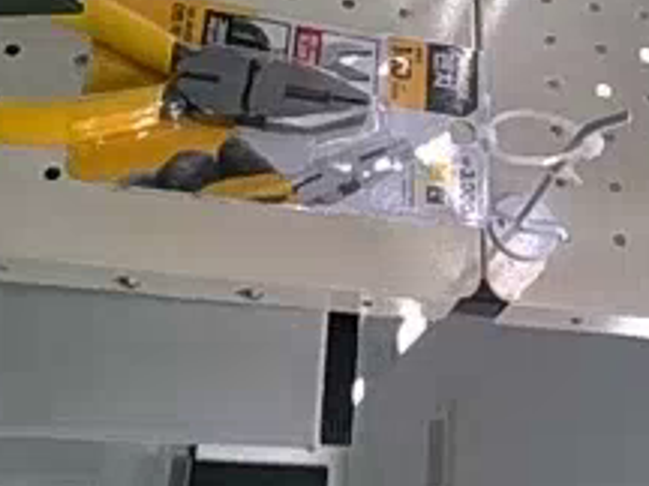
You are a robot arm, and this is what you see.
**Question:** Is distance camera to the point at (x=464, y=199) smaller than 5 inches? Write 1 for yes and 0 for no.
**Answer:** 0

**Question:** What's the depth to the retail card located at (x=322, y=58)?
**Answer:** 8.9 inches

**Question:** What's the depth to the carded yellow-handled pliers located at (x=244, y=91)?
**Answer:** 8.1 inches

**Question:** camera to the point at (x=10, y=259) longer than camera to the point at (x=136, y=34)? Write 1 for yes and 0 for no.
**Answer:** 1

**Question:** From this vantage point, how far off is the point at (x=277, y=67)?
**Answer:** 8.3 inches

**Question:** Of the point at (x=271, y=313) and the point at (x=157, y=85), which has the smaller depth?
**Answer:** the point at (x=157, y=85)

